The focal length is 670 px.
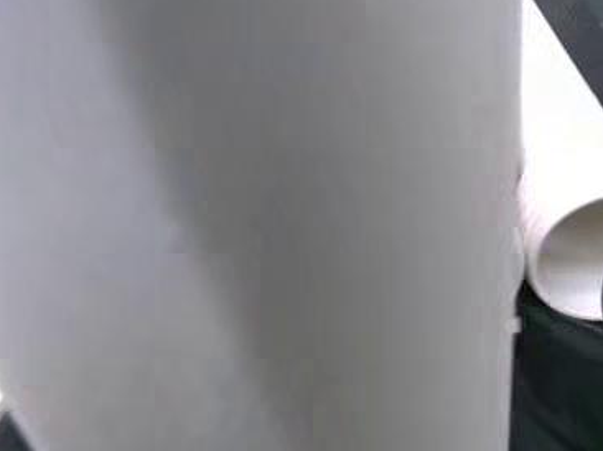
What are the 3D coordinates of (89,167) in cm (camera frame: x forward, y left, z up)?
(7.1, 2.2, 0.6)

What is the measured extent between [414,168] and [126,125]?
3.0 cm

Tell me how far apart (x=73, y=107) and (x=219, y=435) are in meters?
0.037

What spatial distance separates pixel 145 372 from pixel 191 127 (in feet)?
0.075

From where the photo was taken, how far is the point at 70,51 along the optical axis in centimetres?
6.8

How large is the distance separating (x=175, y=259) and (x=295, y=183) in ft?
0.042

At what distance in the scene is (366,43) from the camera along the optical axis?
0.073 m

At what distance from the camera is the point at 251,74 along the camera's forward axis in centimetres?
6.3

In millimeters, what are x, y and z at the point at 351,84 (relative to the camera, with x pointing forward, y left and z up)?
(69, -5, 15)

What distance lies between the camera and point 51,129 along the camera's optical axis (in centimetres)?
7.7

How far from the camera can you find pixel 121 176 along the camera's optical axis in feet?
0.209

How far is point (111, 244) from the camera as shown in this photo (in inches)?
2.53

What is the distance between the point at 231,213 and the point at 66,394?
2.5 cm

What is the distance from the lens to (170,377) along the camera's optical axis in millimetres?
62

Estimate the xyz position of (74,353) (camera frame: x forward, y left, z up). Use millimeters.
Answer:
(66, 22, -12)

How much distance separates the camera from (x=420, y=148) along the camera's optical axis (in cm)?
7.5

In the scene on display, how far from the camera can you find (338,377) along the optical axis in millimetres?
60
